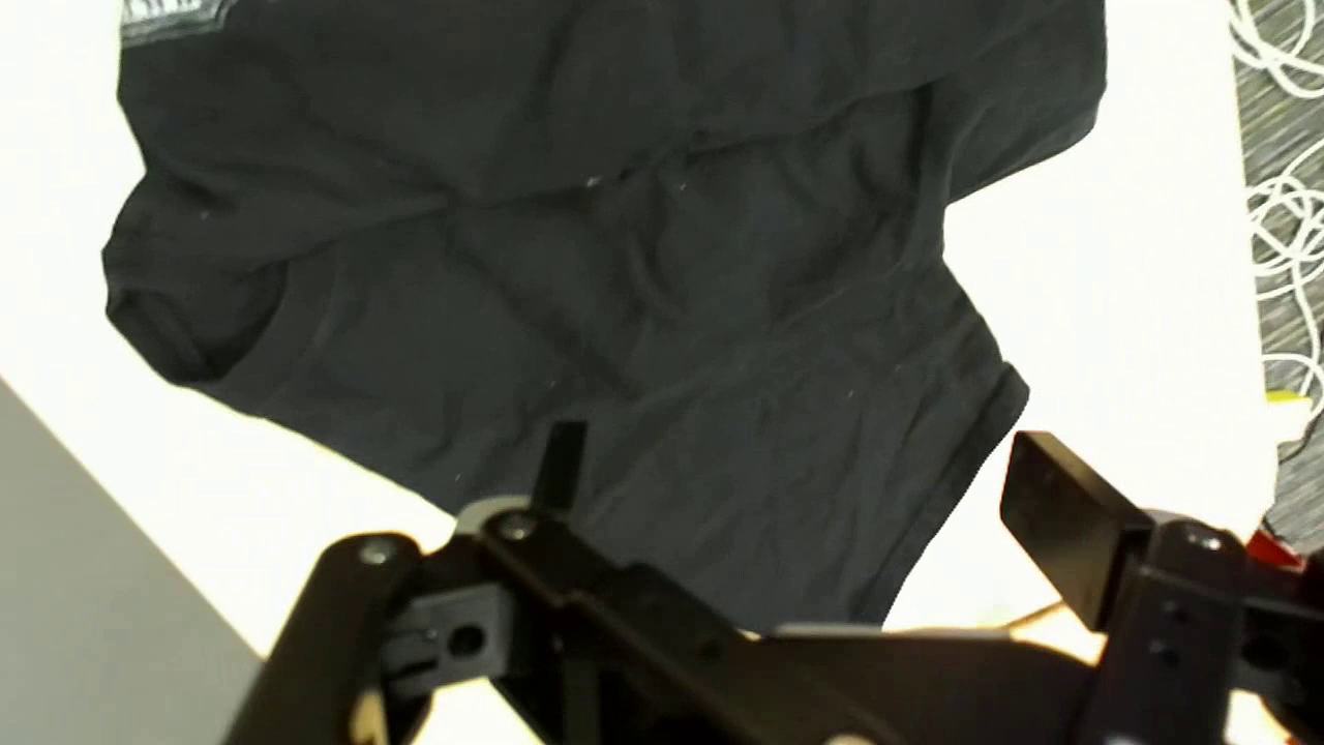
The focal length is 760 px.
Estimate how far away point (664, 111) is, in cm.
28.9
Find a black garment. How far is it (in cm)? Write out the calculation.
Position in the image: (508, 215)
Opposite edges: (110, 314), (978, 314)
Size in the image = 978 − 110 = 868 px
Actual size ≈ 41.0 cm
Depth = focal length × actual size / size in the image = 760 × 41.0 / 868 = 35.9 cm
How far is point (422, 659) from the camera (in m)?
0.11
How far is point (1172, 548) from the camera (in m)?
0.11
